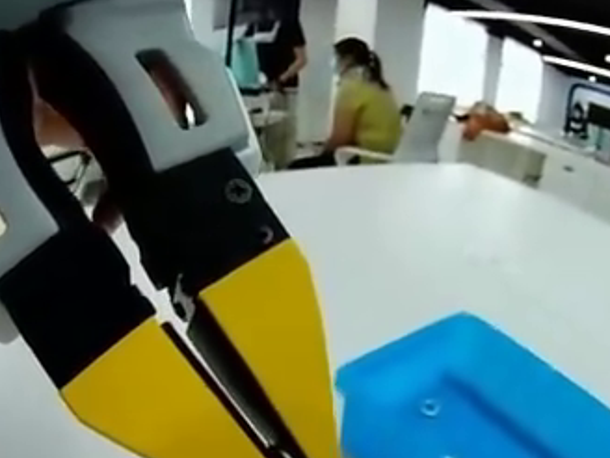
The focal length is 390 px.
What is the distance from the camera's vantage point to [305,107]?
13.429 feet

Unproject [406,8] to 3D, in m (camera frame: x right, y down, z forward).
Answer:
(0.969, -2.336, 3.520)

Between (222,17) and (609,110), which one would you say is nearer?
(222,17)

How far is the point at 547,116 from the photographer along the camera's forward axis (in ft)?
15.939

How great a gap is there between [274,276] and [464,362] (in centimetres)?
23.0

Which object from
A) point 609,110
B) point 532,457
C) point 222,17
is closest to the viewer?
point 532,457

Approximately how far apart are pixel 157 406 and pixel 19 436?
23.7 centimetres

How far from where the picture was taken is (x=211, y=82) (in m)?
0.079

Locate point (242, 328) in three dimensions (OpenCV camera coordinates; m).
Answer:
(-0.010, 0.016, 0.062)

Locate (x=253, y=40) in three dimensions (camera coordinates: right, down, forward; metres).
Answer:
(-0.239, -0.899, 1.693)

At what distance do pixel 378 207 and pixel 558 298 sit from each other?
315mm

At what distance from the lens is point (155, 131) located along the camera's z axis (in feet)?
0.228

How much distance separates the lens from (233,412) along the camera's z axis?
6.0 centimetres

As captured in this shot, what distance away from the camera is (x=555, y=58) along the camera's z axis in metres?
4.767

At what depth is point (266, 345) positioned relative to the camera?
0.063m

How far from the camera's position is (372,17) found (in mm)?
3407

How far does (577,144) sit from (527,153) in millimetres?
2072

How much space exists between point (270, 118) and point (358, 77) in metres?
0.622

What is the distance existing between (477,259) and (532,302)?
10.1 cm

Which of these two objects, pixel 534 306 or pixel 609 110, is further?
pixel 609 110

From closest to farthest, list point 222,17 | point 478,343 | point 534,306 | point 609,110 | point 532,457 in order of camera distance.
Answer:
point 532,457 → point 478,343 → point 534,306 → point 222,17 → point 609,110

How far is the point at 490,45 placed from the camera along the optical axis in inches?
181.33
